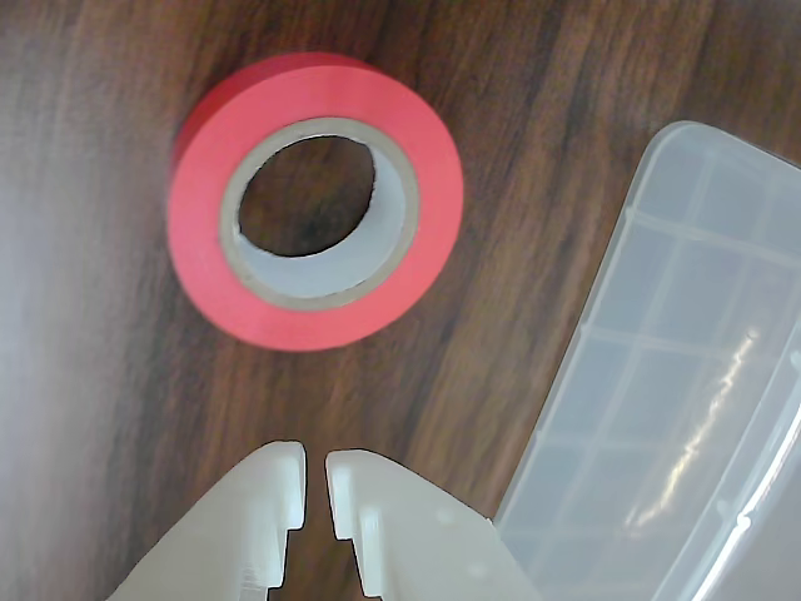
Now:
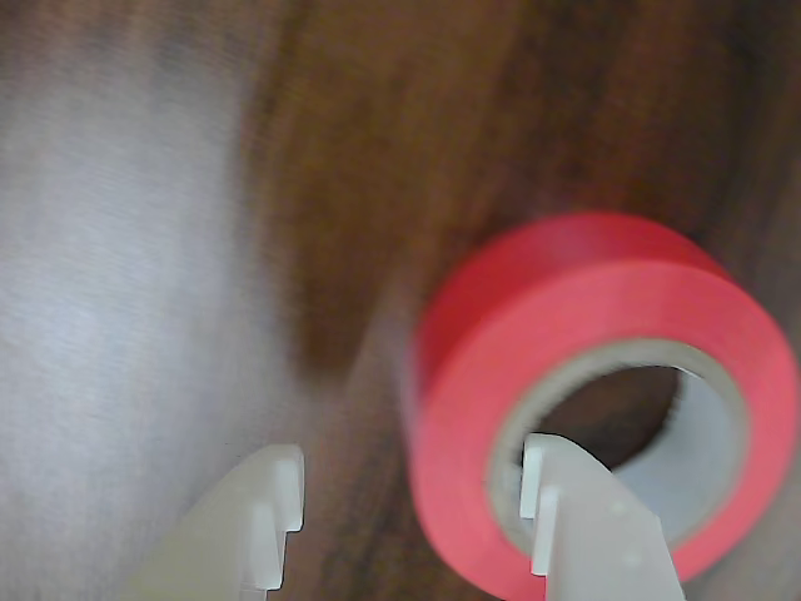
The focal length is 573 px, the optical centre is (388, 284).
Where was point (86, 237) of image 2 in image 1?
out of view
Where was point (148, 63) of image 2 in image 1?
out of view
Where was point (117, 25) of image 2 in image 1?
out of view
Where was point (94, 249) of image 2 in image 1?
out of view
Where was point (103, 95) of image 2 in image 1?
out of view
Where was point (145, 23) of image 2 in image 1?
out of view
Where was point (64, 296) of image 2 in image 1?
out of view
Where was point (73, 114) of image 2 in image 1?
out of view
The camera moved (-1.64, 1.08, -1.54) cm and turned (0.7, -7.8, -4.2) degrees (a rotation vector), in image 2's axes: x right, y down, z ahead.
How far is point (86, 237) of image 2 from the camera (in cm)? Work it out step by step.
In image 1: out of view, so can't triangulate
Estimated depth ≈ 13.5 cm
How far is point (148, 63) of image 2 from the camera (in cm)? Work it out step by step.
In image 1: out of view, so can't triangulate
Estimated depth ≈ 12.1 cm
